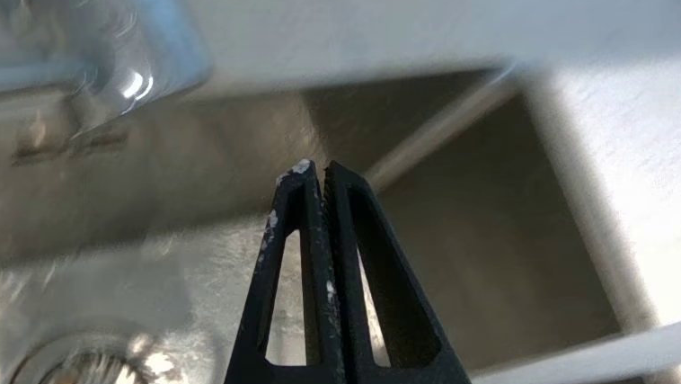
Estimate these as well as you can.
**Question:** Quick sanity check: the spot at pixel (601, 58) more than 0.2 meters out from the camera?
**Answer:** yep

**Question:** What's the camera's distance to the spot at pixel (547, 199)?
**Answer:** I'd estimate 0.360 meters.

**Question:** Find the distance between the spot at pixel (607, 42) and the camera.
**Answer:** It's roughly 0.405 meters from the lens.

